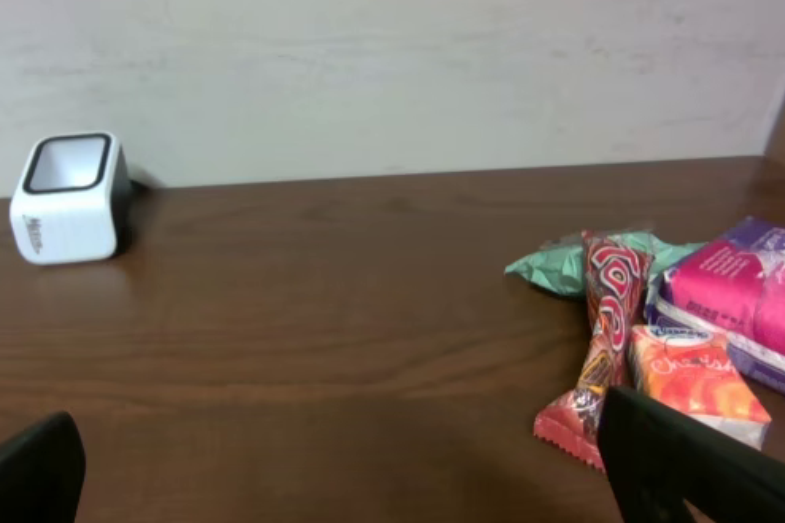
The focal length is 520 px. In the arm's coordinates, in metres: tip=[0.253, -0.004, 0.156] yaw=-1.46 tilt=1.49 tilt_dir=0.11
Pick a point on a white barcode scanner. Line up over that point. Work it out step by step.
White barcode scanner: at (72, 194)
Spot straight below the gripper: below the picture
Gap right in the picture: about -0.217 m
Gap up in the picture: about 0.338 m
Picture right, in the arm's axes = (cos(yaw), sin(yaw)) = (cos(-1.46), sin(-1.46)) = (0.111, -0.994)
Picture up, in the arm's axes = (-sin(yaw), cos(yaw)) = (0.994, 0.111)
Move = gap right * picture right + gap up * picture up = -0.217 * (0.111, -0.994) + 0.338 * (0.994, 0.111) = (0.312, 0.253) m
Target = tip + move = (0.253, -0.004) + (0.312, 0.253) = (0.565, 0.249) m
Length of the move = sqrt(0.312^2 + 0.253^2) = 0.402 m
Lined up to begin with (within 0.02 m)? 0.402 >= 0.02, so no
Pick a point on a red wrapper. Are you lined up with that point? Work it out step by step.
Red wrapper: at (568, 418)
Spot straight below the gripper: below the picture
Gap right in the picture: about 0.127 m
Gap up in the picture: about 0.134 m
Picture right, in the arm's axes = (cos(yaw), sin(yaw)) = (cos(-1.46), sin(-1.46)) = (0.111, -0.994)
Picture up, in the arm's axes = (-sin(yaw), cos(yaw)) = (0.994, 0.111)
Move = gap right * picture right + gap up * picture up = 0.127 * (0.111, -0.994) + 0.134 * (0.994, 0.111) = (0.147, -0.111) m
Target = tip + move = (0.253, -0.004) + (0.147, -0.111) = (0.400, -0.115) m
Length of the move = sqrt(0.147^2 + (-0.111)^2) = 0.184 m
Lined up (within 0.02 m)? 0.184 >= 0.02, so no
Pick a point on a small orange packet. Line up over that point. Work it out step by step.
Small orange packet: at (687, 375)
Spot straight below the gripper: below the picture
Gap right in the picture: about 0.199 m
Gap up in the picture: about 0.152 m
Picture right, in the arm's axes = (cos(yaw), sin(yaw)) = (cos(-1.46), sin(-1.46)) = (0.111, -0.994)
Picture up, in the arm's axes = (-sin(yaw), cos(yaw)) = (0.994, 0.111)
Move = gap right * picture right + gap up * picture up = 0.199 * (0.111, -0.994) + 0.152 * (0.994, 0.111) = (0.173, -0.181) m
Target = tip + move = (0.253, -0.004) + (0.173, -0.181) = (0.426, -0.185) m
Length of the move = sqrt(0.173^2 + (-0.181)^2) = 0.250 m
Lined up to begin with (within 0.02 m)? 0.250 >= 0.02, so no
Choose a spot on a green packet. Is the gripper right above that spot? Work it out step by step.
Green packet: at (549, 267)
Spot straight below the gripper: below the picture
Gap right in the picture: about 0.166 m
Gap up in the picture: about 0.271 m
Picture right, in the arm's axes = (cos(yaw), sin(yaw)) = (cos(-1.46), sin(-1.46)) = (0.111, -0.994)
Picture up, in the arm's axes = (-sin(yaw), cos(yaw)) = (0.994, 0.111)
Move = gap right * picture right + gap up * picture up = 0.166 * (0.111, -0.994) + 0.271 * (0.994, 0.111) = (0.288, -0.135) m
Target = tip + move = (0.253, -0.004) + (0.288, -0.135) = (0.541, -0.139) m
Length of the move = sqrt(0.288^2 + (-0.135)^2) = 0.318 m
Lined up (within 0.02 m)? 0.318 >= 0.02, so no
